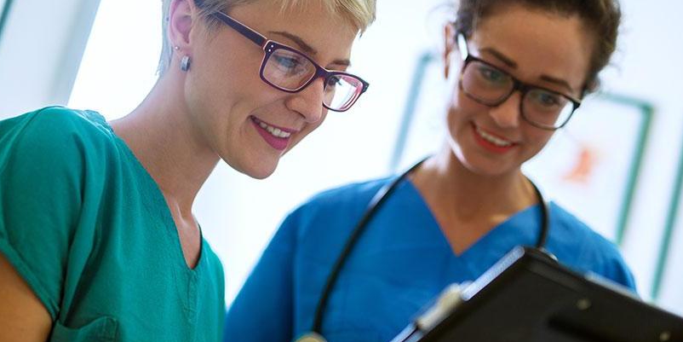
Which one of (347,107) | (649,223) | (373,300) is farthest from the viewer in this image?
(649,223)

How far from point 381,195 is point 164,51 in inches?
22.9

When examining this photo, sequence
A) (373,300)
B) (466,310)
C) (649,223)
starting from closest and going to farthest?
(466,310)
(373,300)
(649,223)

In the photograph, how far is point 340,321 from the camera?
57.0 inches

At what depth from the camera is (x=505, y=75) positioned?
4.80 ft

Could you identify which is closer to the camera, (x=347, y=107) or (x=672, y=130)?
(x=347, y=107)

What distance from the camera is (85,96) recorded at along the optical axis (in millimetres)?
1742

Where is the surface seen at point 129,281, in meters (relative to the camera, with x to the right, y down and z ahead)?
(-0.20, 0.11, 0.93)

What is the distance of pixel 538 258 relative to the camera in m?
0.82

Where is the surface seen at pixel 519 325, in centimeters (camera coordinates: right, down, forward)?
(16, 14, 89)

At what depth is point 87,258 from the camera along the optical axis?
90 centimetres

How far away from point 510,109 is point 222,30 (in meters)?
0.58

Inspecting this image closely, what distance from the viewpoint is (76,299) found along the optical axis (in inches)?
35.1

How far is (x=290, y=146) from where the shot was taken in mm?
1093

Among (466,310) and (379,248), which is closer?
(466,310)

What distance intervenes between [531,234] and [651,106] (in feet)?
3.73

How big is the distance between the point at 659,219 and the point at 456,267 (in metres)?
1.19

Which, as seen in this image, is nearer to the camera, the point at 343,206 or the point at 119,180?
the point at 119,180

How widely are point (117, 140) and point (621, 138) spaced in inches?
72.6

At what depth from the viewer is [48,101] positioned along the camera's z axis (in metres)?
1.71

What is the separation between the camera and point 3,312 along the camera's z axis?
0.80 metres

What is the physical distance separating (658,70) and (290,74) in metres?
1.79

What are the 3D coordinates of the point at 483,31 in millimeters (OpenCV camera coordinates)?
(220, -215, 1501)
